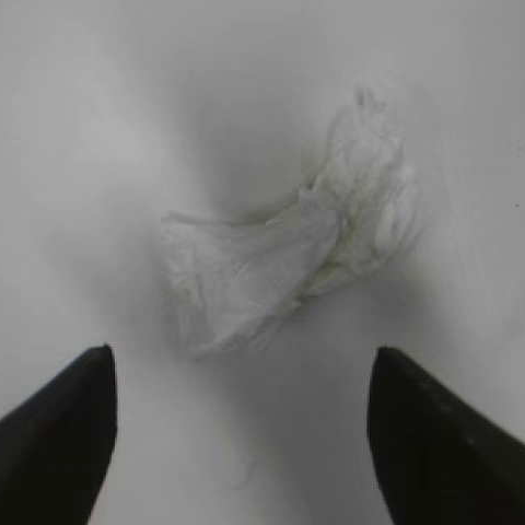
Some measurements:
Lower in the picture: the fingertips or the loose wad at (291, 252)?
the fingertips
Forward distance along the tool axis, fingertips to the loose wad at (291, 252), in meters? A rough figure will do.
0.09
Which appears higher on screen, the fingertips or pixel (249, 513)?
the fingertips
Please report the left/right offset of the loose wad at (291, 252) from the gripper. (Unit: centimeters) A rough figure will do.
right: 2
